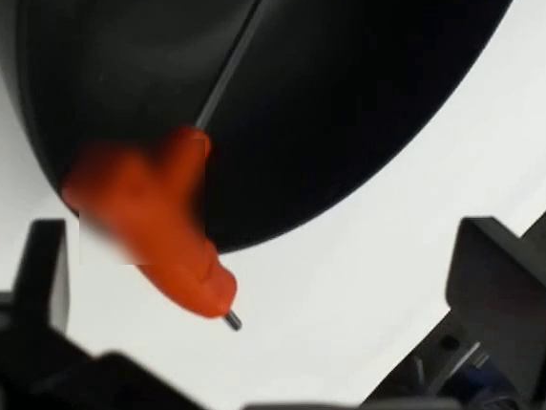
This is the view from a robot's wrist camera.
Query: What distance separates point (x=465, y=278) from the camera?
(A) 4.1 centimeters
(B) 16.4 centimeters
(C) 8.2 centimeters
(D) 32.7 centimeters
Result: B
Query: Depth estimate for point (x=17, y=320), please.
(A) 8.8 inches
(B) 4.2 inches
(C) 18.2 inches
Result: B
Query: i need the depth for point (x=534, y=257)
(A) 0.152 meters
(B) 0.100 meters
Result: A
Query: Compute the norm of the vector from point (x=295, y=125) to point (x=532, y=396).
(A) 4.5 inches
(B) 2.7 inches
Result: A
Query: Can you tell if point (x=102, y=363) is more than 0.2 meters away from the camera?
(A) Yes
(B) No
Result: B
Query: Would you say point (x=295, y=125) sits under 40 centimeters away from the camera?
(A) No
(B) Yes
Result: B
